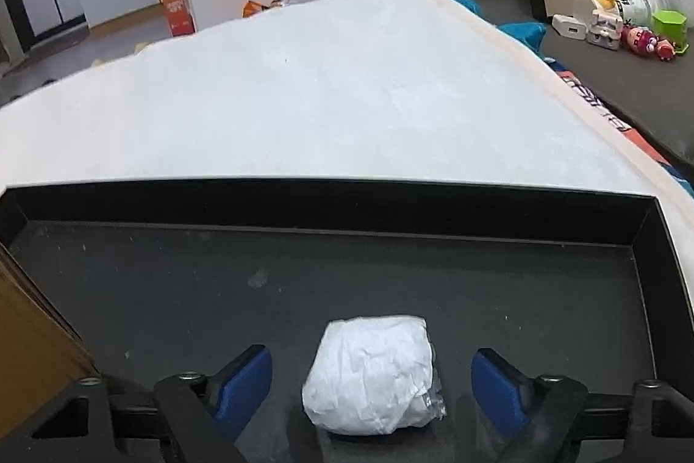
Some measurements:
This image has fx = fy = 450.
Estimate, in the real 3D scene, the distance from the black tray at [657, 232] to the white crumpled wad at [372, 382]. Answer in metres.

0.136

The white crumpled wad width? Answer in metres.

0.045

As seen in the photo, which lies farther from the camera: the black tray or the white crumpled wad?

black tray

